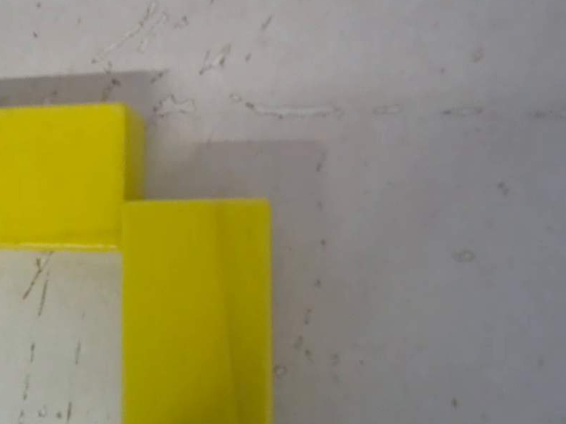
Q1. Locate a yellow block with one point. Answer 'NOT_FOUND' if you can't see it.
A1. (194, 353)

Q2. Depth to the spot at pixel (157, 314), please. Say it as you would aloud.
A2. Eighty-two millimetres.

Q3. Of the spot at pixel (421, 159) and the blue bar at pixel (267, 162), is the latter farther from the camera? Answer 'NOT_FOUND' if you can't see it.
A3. NOT_FOUND

